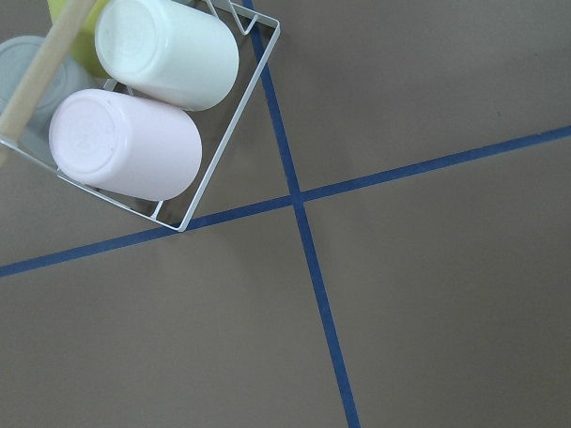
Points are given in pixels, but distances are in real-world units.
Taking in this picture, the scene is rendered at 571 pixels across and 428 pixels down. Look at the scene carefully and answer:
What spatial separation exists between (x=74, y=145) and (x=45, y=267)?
0.20 m

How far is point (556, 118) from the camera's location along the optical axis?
40.9 centimetres

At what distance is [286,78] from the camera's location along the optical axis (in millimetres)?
431

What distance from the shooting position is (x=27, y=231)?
1.371 feet

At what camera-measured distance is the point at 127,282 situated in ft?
1.32

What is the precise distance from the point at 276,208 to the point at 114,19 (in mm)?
203

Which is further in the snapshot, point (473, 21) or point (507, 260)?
point (473, 21)

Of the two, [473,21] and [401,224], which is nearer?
[401,224]

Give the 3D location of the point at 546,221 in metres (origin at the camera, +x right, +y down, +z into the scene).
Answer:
(0.235, 0.007, 0.392)

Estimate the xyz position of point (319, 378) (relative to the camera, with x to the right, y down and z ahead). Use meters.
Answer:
(0.030, 0.144, 0.379)

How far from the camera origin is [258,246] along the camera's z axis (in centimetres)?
40.3

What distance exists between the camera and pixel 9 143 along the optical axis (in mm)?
246

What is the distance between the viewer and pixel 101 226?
16.32 inches

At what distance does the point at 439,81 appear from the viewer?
42.2 centimetres

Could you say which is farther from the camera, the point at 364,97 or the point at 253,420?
the point at 364,97

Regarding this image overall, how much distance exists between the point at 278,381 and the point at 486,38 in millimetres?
380

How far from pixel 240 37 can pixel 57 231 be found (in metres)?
0.26

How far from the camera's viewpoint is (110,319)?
0.40m

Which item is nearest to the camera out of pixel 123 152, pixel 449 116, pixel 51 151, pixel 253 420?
pixel 123 152

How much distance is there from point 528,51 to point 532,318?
0.25 m

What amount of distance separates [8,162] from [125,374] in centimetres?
23.7

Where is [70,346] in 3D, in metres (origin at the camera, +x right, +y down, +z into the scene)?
(-0.195, 0.121, 0.395)

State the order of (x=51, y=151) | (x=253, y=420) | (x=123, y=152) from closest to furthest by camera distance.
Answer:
(x=123, y=152), (x=51, y=151), (x=253, y=420)
